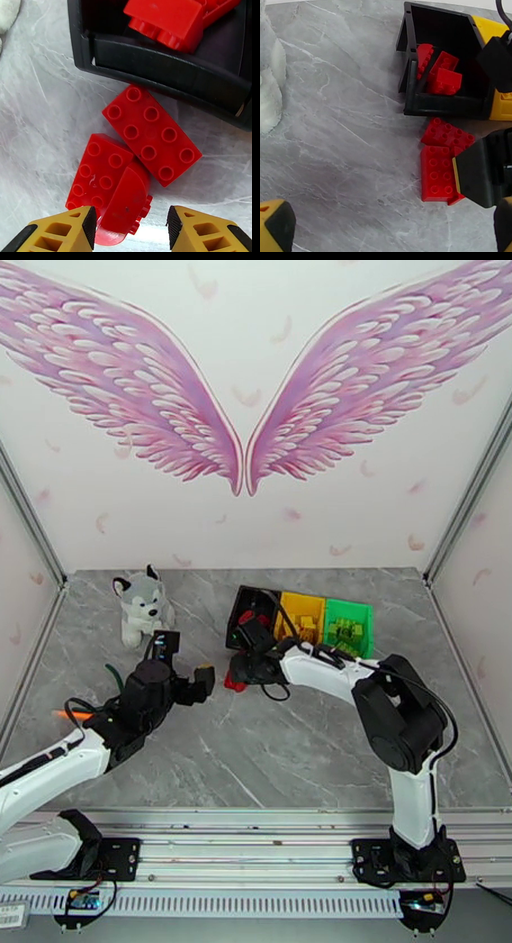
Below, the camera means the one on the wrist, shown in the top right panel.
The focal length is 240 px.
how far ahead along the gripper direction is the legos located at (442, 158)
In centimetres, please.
14.5
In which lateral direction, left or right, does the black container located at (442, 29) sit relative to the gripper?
right
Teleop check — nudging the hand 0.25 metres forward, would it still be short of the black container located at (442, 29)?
yep
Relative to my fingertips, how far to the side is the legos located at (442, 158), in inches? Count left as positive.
-2.1
